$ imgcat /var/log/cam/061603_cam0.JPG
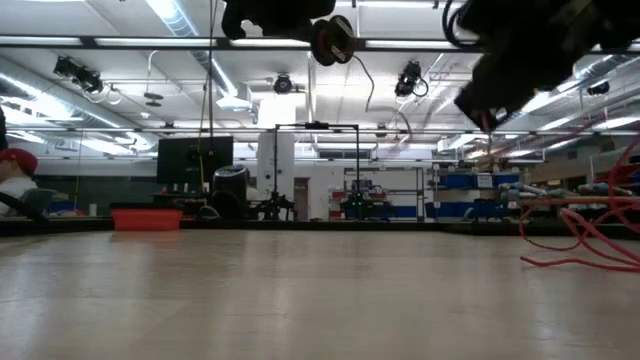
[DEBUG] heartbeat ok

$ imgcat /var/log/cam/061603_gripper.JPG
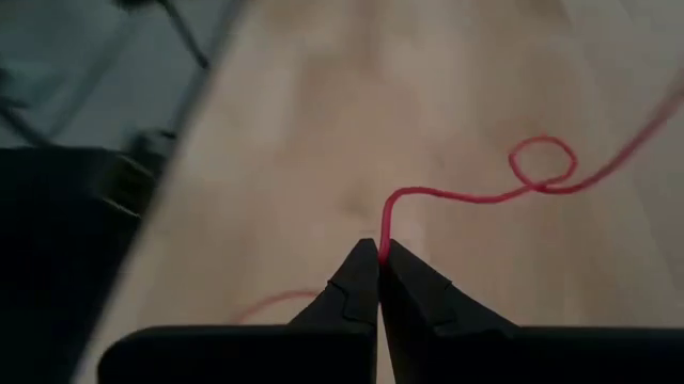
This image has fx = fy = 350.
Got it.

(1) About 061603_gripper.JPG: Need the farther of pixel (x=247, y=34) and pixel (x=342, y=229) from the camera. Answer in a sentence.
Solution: Pixel (x=247, y=34) is the farther one.
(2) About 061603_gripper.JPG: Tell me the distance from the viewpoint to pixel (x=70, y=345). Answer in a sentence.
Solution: The camera is 266 mm from pixel (x=70, y=345).
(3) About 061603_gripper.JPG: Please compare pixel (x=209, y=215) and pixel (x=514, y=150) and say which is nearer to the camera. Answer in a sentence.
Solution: It's pixel (x=514, y=150).
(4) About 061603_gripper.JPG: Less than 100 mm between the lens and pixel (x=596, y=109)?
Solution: No
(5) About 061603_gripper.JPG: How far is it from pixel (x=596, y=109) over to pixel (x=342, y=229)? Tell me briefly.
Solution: Estimated: 206 mm.
